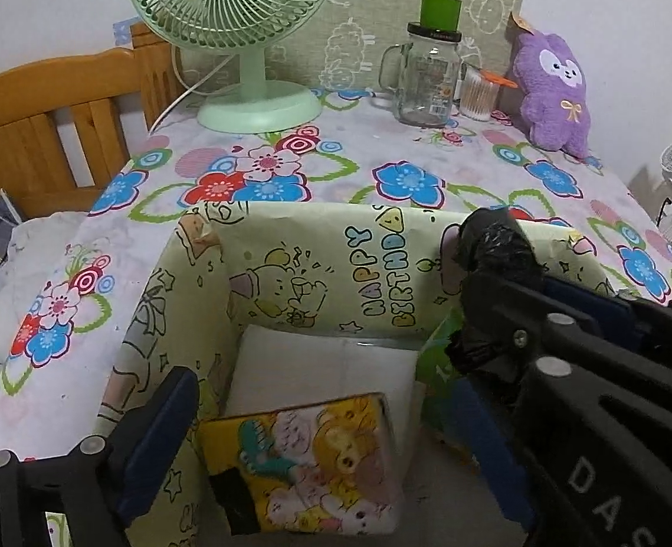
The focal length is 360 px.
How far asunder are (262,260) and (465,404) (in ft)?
0.364

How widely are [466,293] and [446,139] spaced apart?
38.2 centimetres

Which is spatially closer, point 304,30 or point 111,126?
point 304,30

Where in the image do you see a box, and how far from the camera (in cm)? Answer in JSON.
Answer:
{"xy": [297, 238], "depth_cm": 15.8}

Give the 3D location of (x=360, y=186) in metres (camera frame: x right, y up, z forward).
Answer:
(0.024, 0.084, 0.345)

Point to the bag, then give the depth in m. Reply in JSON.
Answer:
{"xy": [495, 238], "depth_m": 0.119}

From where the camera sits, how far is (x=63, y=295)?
0.227 m

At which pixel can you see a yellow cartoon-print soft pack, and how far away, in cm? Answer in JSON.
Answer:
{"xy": [315, 469], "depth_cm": 11.2}

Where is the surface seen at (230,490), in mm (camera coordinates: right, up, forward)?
(-39, -82, 116)

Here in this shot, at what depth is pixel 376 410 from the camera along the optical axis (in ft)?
0.371

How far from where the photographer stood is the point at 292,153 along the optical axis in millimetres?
385

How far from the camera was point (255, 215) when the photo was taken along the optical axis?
0.150m

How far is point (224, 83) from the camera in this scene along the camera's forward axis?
1.719 ft

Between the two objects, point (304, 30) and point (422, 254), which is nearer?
point (422, 254)

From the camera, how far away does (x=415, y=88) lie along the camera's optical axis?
1.390 feet

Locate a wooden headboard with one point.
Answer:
(26, 126)

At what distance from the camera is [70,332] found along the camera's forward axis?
206 mm

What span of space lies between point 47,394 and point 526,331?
26.0 cm

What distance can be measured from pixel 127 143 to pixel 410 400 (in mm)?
685

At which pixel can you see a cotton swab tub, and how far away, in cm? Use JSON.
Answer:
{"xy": [477, 96], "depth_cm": 48.6}

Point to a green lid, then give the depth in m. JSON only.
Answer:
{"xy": [441, 13], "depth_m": 0.355}

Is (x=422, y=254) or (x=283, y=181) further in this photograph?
(x=283, y=181)

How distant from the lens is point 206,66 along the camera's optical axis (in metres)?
0.506
